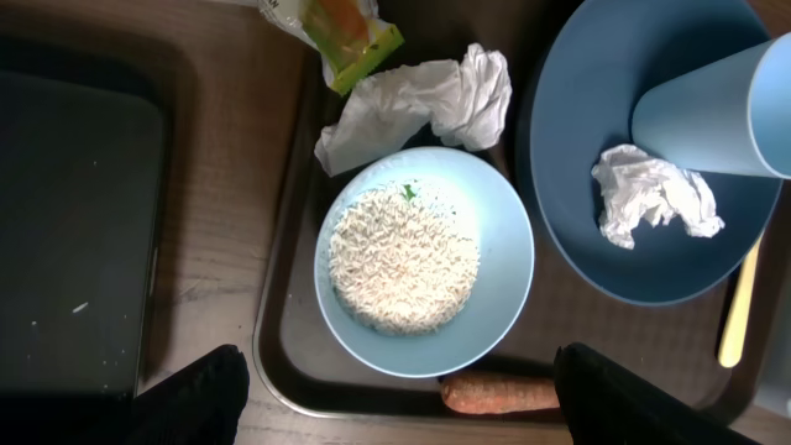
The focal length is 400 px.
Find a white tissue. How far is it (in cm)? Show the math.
Location: (651, 190)
Edges: (604, 200), (705, 184)
Apparent span = √((705 - 604)² + (200 - 184)²) = 102 px
Real span ≈ 6.5 cm
Distance from the camera = focal length × real span / apparent span = 400 × 6.5 / 102 = 25.5 cm
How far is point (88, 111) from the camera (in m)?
0.196
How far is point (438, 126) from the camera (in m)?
0.213
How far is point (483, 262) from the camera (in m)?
0.252
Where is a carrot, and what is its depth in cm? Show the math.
Location: (478, 393)
Edges: (500, 375), (500, 413)
Apparent span = 413 - 375 = 38 px
Real span ≈ 2.3 cm
Distance from the camera = focal length × real span / apparent span = 400 × 2.3 / 38 = 24.2 cm
